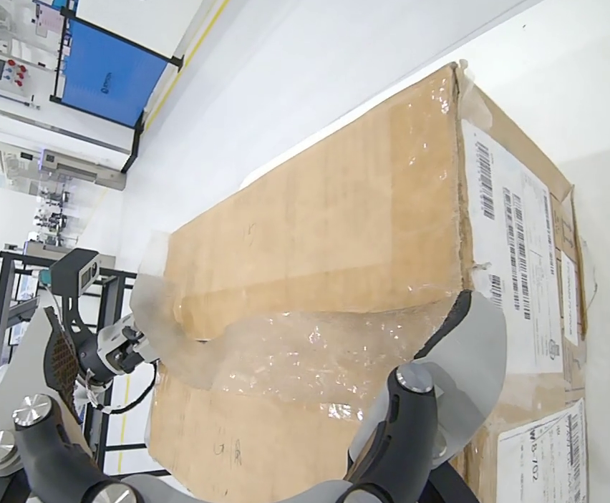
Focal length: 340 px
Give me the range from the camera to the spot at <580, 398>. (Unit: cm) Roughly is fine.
It's 20 cm away.
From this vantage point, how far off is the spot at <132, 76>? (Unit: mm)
Maybe 3538 mm.
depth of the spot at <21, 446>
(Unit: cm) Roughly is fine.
6 cm from the camera.
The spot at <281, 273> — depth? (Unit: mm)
Maybe 201 mm.
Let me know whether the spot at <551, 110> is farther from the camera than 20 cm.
Yep
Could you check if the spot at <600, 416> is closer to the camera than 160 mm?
Nope
